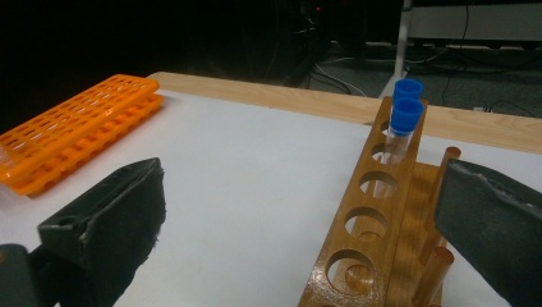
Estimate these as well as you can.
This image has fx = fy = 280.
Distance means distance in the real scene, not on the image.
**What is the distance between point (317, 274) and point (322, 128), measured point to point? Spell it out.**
twenty-five centimetres

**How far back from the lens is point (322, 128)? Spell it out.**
thirty-six centimetres

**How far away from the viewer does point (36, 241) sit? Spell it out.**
thirty centimetres

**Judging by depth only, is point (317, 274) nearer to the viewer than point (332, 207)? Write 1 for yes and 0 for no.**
1

